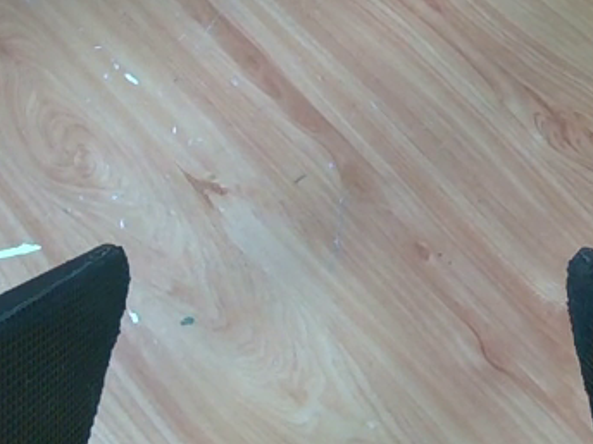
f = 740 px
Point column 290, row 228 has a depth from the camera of 370 mm.
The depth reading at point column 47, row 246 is 373 mm.
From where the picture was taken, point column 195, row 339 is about 357 mm away.
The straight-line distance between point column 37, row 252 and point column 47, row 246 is 5 mm.
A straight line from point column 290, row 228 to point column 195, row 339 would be 69 mm long.
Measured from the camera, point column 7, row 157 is 386 mm away.
